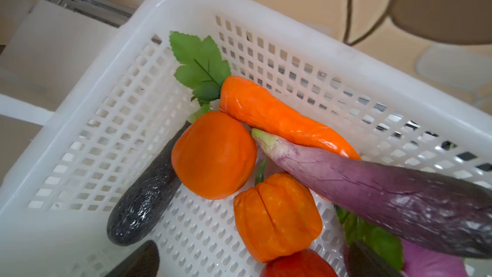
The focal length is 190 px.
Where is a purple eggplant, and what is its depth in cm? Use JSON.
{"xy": [450, 215], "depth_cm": 10.1}
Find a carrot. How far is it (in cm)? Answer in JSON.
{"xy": [248, 102], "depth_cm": 16.6}
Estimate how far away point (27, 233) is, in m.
0.151
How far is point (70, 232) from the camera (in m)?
0.174
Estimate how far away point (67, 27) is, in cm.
31.7
